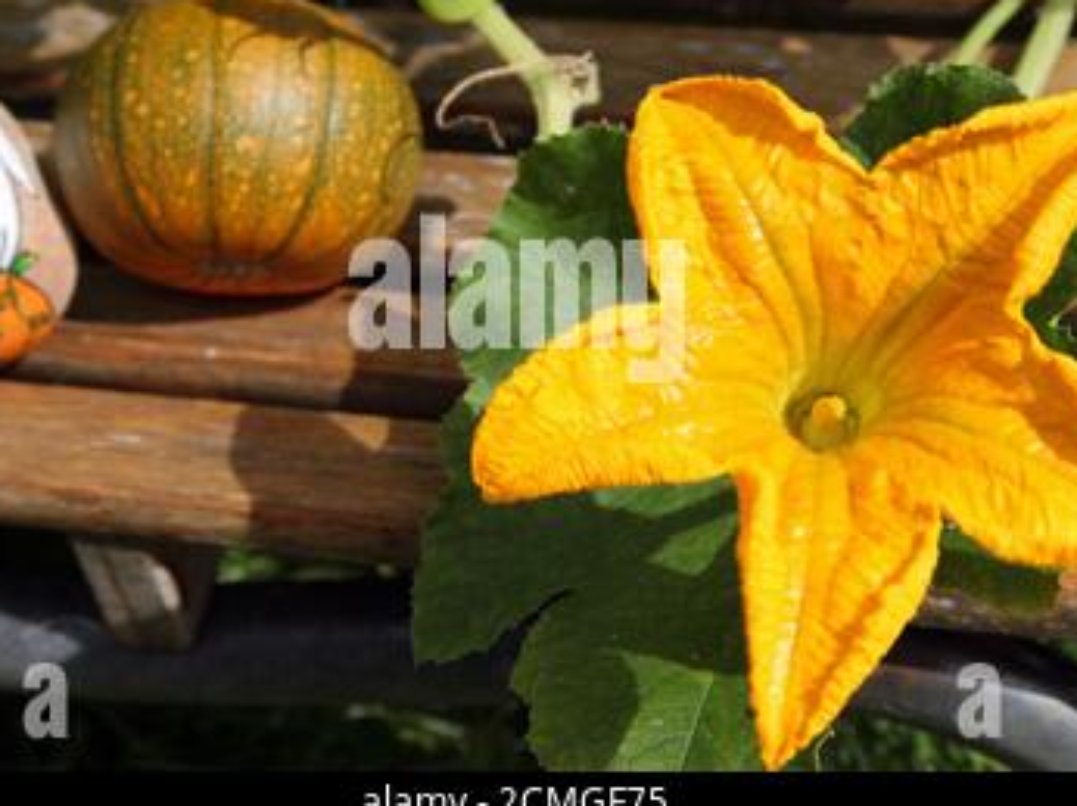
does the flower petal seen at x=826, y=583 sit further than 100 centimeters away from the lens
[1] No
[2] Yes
[1]

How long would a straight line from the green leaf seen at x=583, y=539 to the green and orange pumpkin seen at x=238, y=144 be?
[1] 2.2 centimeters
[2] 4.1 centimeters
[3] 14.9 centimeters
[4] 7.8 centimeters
[3]

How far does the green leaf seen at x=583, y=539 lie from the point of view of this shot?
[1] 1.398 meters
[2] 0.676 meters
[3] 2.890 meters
[2]

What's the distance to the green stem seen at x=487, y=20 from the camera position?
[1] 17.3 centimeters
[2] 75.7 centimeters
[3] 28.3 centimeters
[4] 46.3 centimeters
[2]

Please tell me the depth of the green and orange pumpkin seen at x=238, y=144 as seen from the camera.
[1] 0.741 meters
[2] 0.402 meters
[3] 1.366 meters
[1]

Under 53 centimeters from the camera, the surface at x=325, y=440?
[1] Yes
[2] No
[2]

